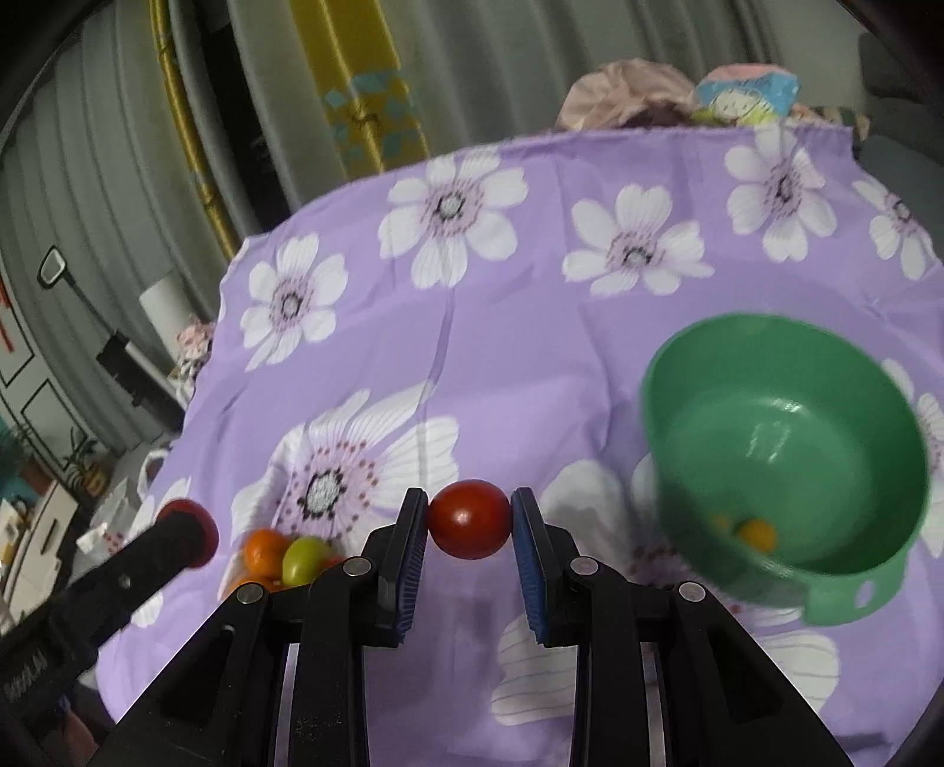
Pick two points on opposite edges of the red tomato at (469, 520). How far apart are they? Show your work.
True size ≈ 2.7 cm
Edge pixels: (469, 479), (469, 560)
Apparent size = 560 − 479 = 81 px
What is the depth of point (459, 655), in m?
0.172
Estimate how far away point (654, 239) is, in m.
0.487
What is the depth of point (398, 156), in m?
0.821
